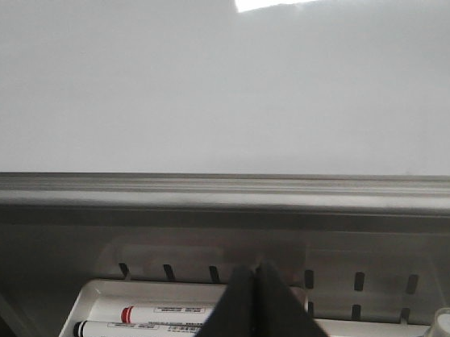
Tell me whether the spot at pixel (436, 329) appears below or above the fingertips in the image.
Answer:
below
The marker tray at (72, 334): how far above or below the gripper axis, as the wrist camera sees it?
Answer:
down: 0.156 m
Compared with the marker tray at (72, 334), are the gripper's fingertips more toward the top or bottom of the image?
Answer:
top
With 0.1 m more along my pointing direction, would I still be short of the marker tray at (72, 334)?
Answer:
yes
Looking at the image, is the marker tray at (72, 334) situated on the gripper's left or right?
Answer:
left
